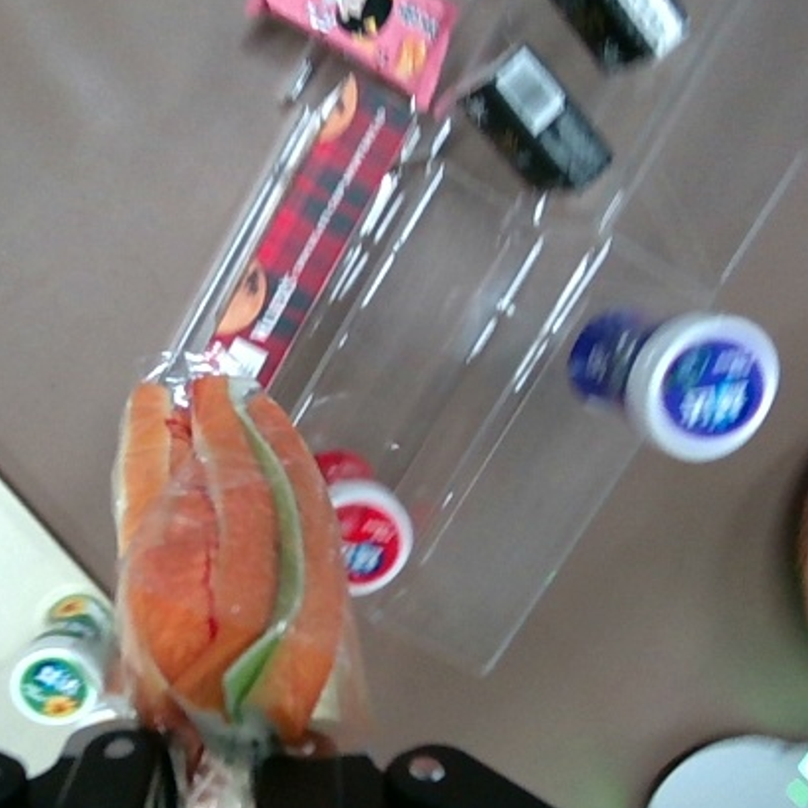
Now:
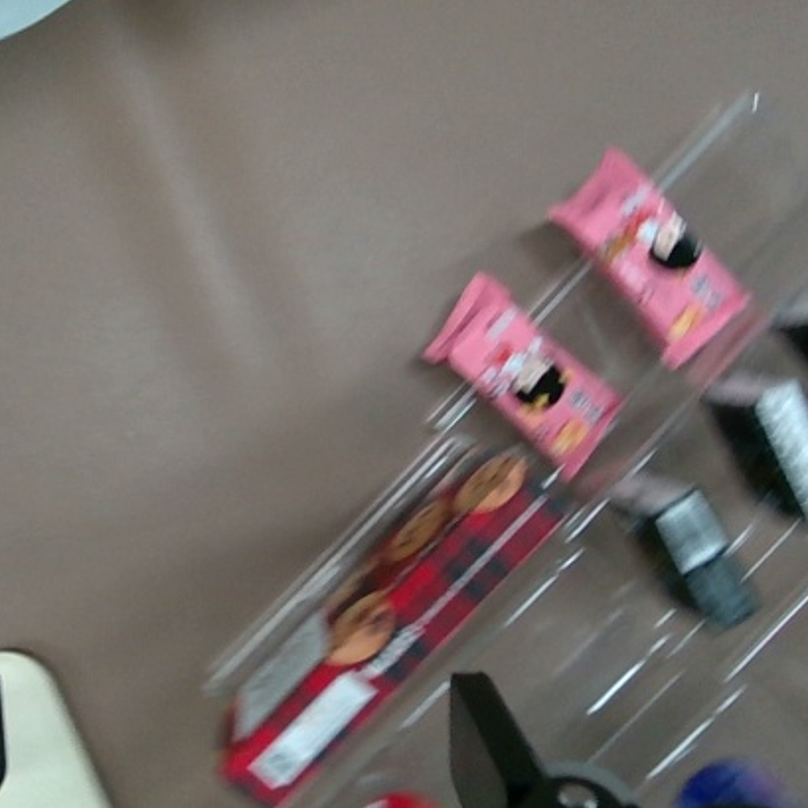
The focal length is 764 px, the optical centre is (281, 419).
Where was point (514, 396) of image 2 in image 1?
[344, 27]
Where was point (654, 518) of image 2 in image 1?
[494, 84]
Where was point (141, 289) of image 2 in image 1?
out of view
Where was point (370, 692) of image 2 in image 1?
[263, 355]
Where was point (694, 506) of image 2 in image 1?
[528, 61]
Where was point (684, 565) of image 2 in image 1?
[534, 126]
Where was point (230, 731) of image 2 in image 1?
hidden
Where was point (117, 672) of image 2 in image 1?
[46, 437]
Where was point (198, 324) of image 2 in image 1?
[14, 58]
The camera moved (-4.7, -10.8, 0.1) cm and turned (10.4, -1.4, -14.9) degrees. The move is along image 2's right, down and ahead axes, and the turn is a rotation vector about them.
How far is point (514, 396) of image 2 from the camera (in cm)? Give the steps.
Match in image 1: (344, 27)
Lens distortion: small
With the camera's turn undone = (344, 27) rotated by (-10.4, 1.4, 14.9) degrees = (433, 215)
Parallax in y = 215 − 396 = -181 px
Pixels from centre = 215 − 419 = -204 px
Depth = (focal length × move down − pixels from centre × move ahead) / parallax = (764 × (-10.8) − (-204) × 0.1) / (-181) = (-8251.2 − (-20.4)) / (-181) = -8230.8 / (-181) = 45.5 cm
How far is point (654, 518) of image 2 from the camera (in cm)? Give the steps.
Match in image 1: (494, 84)
Lens distortion: small
With the camera's turn undone = (494, 84) rotated by (-10.4, 1.4, 14.9) degrees = (561, 299)
Parallax in y = 299 − 518 = -219 px
Pixels from centre = 299 − 419 = -120 px
Depth = (focal length × move down − pixels from centre × move ahead) / parallax = (764 × (-10.8) − (-120) × 0.1) / (-219) = (-8251.2 − (-12)) / (-219) = -8239.2 / (-219) = 37.6 cm
